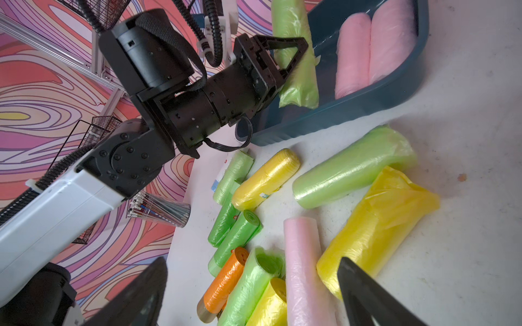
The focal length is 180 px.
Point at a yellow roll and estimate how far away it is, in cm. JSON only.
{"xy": [395, 201], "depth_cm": 18.0}
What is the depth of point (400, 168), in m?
0.204
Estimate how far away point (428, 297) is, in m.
0.172
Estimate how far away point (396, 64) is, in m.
0.225
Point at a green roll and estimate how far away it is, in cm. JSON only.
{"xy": [350, 170], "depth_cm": 23.3}
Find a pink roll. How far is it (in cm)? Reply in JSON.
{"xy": [308, 297], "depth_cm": 21.9}
